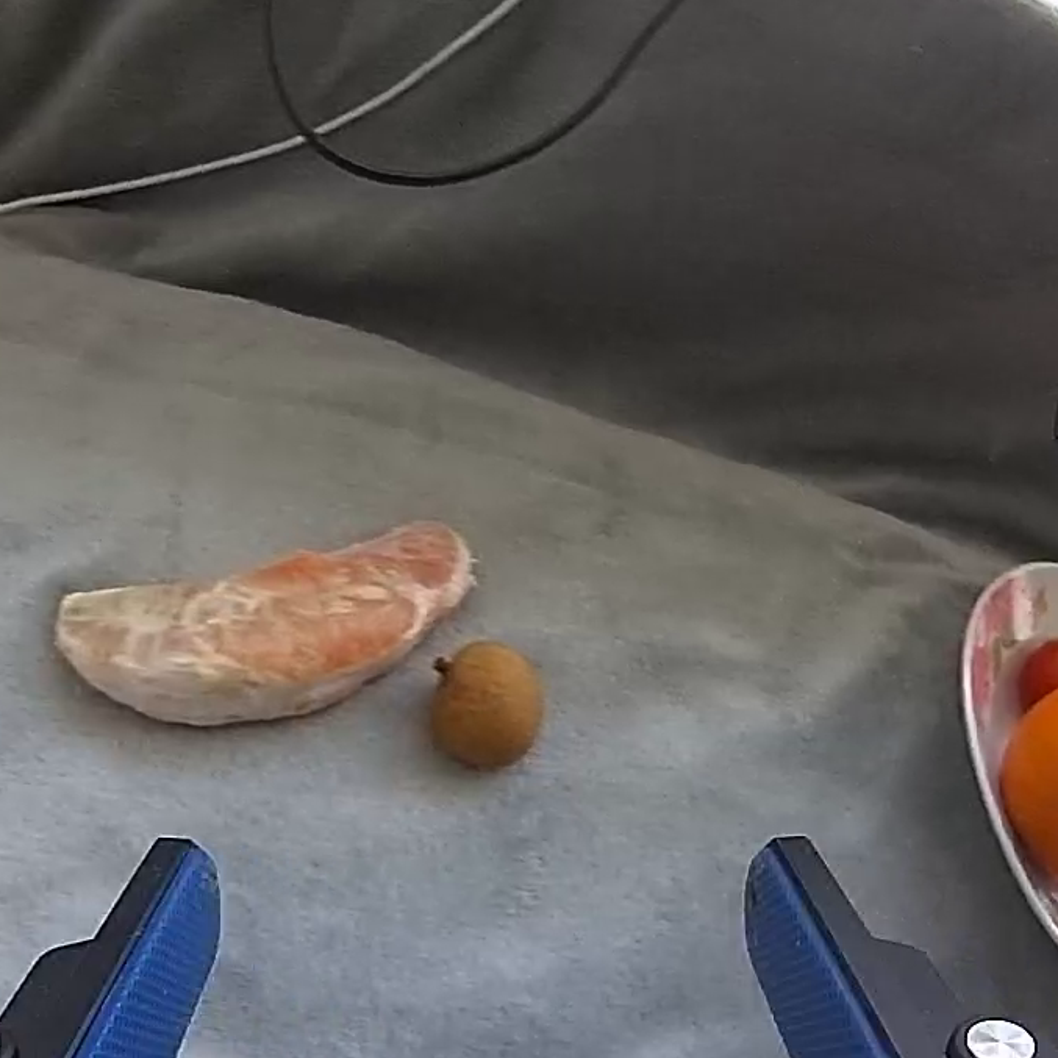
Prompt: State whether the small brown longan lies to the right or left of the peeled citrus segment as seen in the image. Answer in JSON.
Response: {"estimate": "right"}

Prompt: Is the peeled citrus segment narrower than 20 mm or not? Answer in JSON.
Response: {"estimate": false}

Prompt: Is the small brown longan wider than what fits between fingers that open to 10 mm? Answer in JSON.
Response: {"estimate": true}

